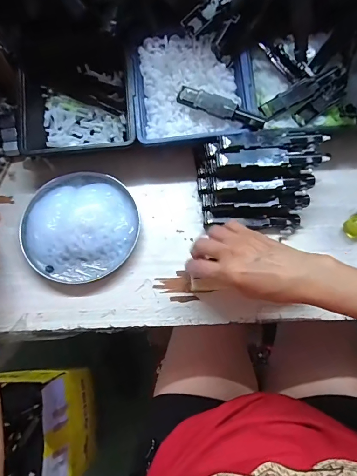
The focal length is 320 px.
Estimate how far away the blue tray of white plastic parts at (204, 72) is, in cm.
41.9
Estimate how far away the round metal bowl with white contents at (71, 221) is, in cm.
40.1
